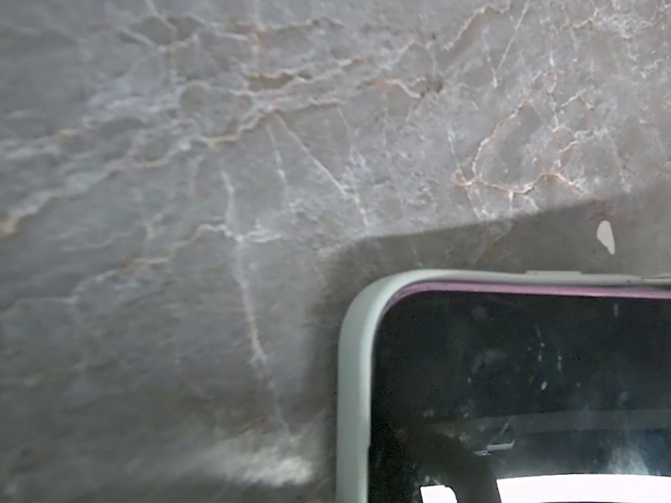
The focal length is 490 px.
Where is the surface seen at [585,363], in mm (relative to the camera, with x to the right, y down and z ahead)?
(56, 24, 101)

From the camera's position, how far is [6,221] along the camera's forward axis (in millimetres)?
80

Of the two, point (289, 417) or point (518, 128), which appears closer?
point (289, 417)

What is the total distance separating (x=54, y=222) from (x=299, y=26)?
0.054 metres

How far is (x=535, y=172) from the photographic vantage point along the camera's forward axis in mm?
135

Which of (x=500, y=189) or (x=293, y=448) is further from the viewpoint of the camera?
(x=500, y=189)

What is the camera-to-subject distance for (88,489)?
0.083 m

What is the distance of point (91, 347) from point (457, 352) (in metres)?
0.062

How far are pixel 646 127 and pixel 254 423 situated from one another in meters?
0.166

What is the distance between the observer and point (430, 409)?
9.5 cm

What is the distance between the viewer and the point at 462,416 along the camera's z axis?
0.096 meters

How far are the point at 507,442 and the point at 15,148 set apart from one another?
0.314 ft

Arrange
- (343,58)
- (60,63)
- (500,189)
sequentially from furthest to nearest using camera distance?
(500,189) > (343,58) > (60,63)

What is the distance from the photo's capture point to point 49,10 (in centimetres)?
8.3

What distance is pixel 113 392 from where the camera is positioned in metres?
0.085

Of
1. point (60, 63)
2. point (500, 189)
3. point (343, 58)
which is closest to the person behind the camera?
point (60, 63)

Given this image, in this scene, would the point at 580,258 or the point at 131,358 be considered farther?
the point at 580,258

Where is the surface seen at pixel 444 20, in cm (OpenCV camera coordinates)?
(2.8, -5.3, 12.0)

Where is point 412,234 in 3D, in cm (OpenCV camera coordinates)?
(1.9, -0.4, 11.3)

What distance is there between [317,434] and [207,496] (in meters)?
0.021

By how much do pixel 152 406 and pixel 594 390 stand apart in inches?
3.46

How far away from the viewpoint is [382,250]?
109 millimetres

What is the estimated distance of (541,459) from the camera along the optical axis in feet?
0.324
